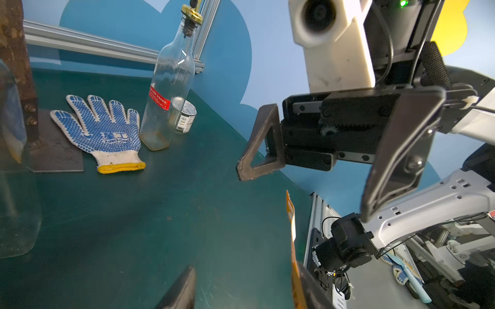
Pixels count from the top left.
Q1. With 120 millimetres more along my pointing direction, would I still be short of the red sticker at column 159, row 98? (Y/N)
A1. Y

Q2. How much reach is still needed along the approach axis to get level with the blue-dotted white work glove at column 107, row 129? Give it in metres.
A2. 0.277 metres from the fingertips.

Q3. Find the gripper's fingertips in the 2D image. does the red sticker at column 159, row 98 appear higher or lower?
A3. In the 2D image, the red sticker at column 159, row 98 appears higher than the gripper's fingertips.

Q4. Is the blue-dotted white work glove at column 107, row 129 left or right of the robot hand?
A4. Left!

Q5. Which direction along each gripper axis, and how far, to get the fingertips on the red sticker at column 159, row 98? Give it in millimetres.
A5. It's 158 millimetres to the left, 50 millimetres up and 282 millimetres forward.

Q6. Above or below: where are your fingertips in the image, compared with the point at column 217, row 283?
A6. The fingertips appear above the point at column 217, row 283 in the image.

